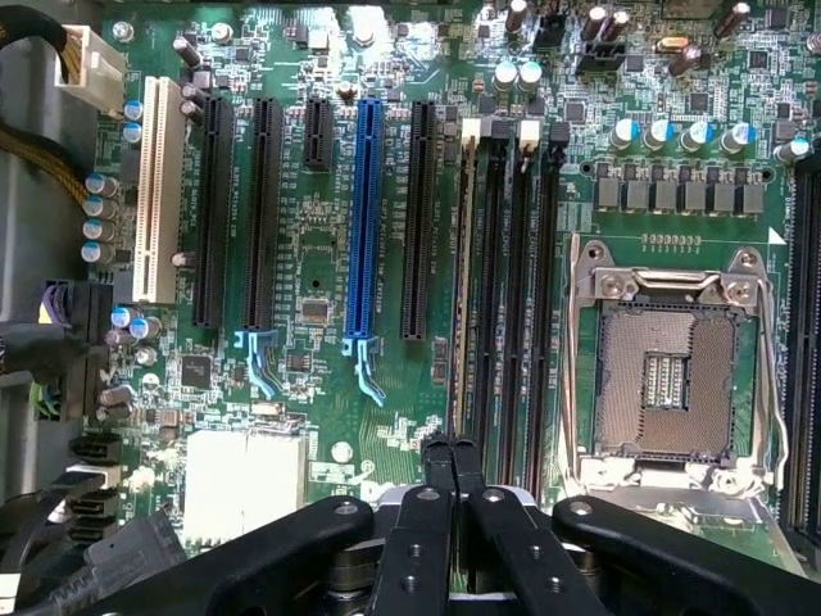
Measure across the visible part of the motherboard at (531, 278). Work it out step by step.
Actual size ≈ 27.4 cm
Edge pixels: (91, 268), (806, 285)
Apparent size = √((806 - 91)² + (285 - 268)²) = 715 px
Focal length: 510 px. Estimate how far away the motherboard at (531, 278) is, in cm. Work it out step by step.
Distance from the camera = focal length × actual size / apparent size = 510 × 27.4 / 715 = 19.5 cm
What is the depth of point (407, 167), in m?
0.196
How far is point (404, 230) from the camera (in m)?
0.196
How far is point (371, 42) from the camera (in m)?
0.198
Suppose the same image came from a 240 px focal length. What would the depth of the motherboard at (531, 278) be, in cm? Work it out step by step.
Distance from the camera = focal length × actual size / apparent size = 240 × 27.4 / 715 = 9.2 cm
